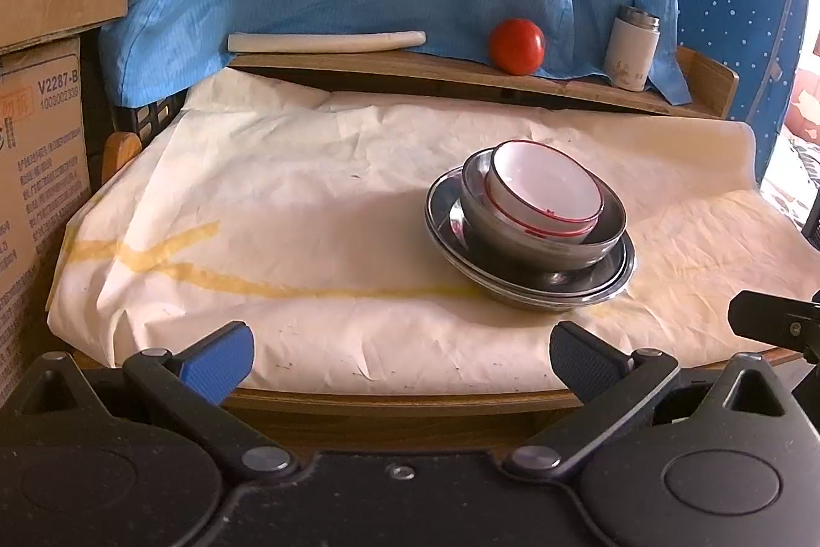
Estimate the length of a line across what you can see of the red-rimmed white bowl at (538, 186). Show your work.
Physical span ≈ 8.7 cm
Opposite edges: (491, 158), (596, 222)
Span in the image = √((596 − 491)² + (222 − 158)²) = 123 px
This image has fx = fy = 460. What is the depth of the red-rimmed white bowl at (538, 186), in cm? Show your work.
Depth = focal length × physical span / span in the image = 460 × 8.7 / 123 = 32.5 cm
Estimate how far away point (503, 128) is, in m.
0.55
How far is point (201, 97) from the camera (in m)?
0.48
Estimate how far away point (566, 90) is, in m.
0.53
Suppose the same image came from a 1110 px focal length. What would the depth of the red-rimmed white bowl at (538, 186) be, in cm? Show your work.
Depth = focal length × physical span / span in the image = 1110 × 8.7 / 123 = 78.5 cm
